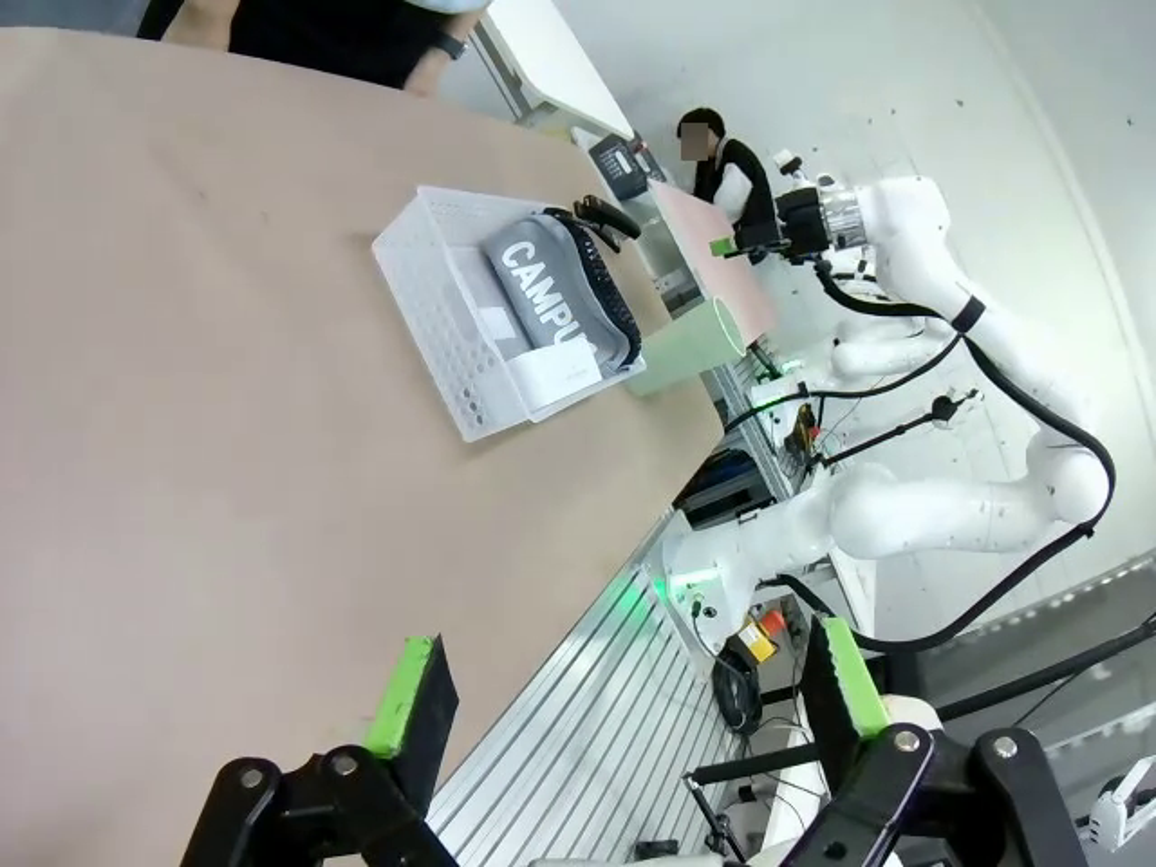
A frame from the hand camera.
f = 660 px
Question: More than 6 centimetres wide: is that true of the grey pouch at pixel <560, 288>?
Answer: Yes.

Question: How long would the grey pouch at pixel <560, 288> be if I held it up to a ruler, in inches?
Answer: 7.3 inches.

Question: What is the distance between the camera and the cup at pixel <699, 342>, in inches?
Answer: 31.4 inches.

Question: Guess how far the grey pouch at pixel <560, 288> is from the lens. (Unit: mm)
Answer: 697 millimetres.

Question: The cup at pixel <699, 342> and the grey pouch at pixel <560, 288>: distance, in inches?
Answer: 8.0 inches.

